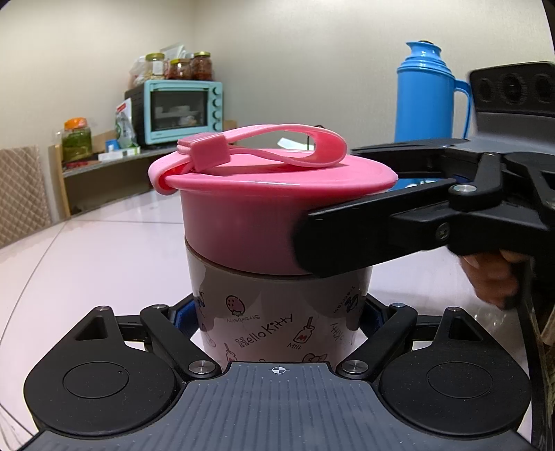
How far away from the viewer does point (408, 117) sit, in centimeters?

That's 41 centimeters.

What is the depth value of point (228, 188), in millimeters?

Somewhere near 65 millimeters.

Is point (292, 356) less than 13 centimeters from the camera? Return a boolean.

True

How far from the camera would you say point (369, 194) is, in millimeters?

Around 74 millimeters.

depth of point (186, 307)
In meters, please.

0.10 meters.

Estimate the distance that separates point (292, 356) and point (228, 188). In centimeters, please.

~6 centimeters

